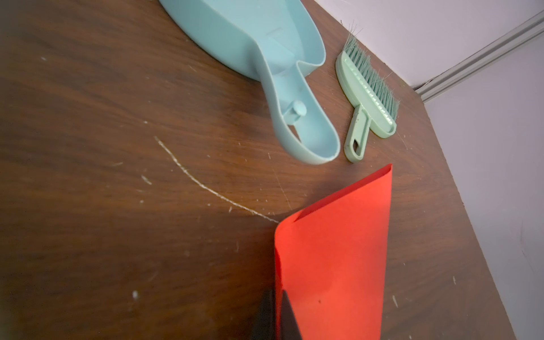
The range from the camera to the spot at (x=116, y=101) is 3 inches.
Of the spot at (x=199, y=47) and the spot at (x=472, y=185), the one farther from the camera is the spot at (x=472, y=185).
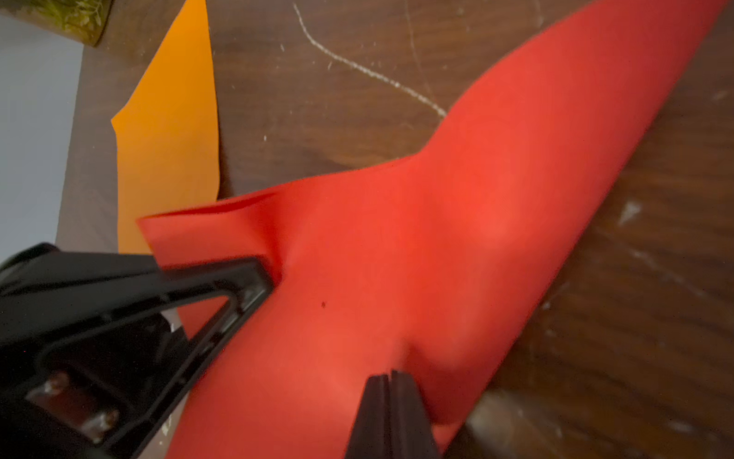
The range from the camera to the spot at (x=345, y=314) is 5 inches.
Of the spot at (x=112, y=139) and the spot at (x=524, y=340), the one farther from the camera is the spot at (x=112, y=139).
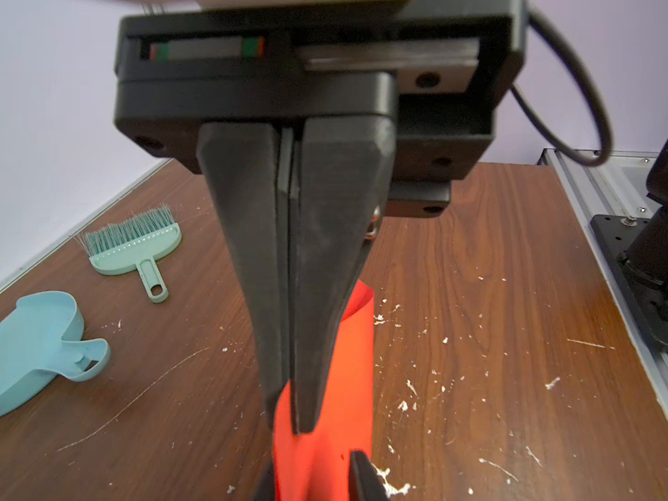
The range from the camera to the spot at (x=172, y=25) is 3 inches.
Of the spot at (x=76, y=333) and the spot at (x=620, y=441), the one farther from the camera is the spot at (x=76, y=333).
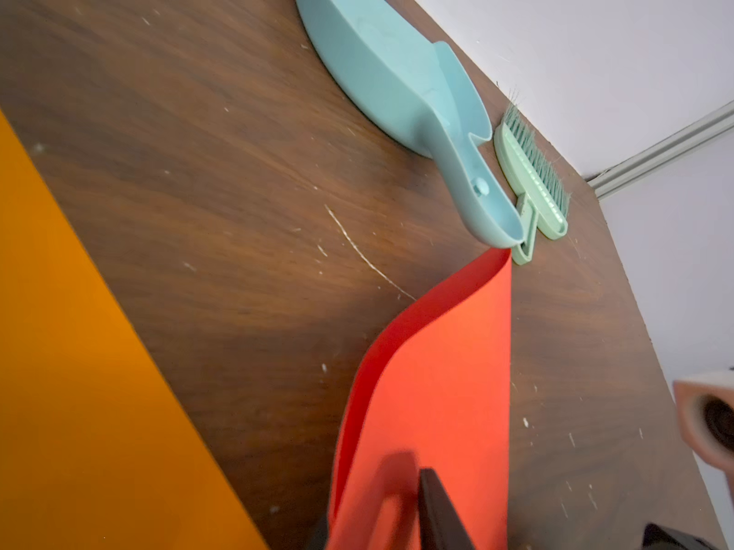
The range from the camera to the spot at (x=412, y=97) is 6 inches.
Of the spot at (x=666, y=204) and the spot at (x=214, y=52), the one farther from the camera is the spot at (x=666, y=204).
